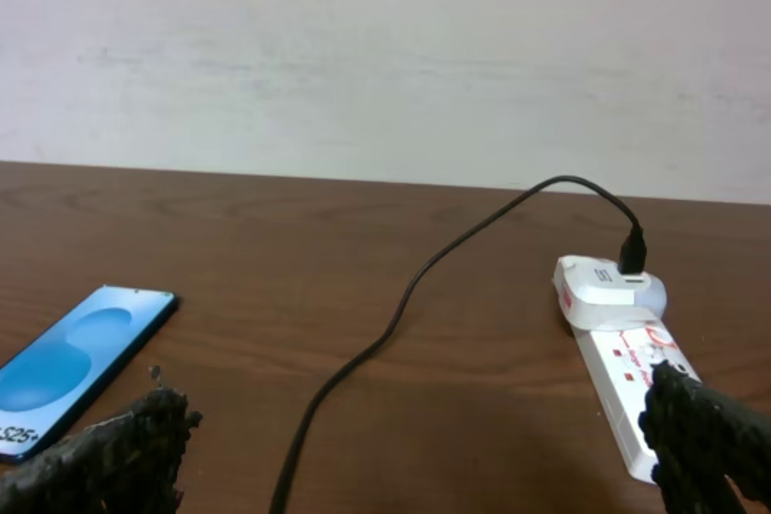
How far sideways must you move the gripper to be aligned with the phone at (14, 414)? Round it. left: 23 cm
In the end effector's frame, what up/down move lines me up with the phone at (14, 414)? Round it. down: 13 cm
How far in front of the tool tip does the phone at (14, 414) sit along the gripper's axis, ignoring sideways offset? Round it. 14 cm
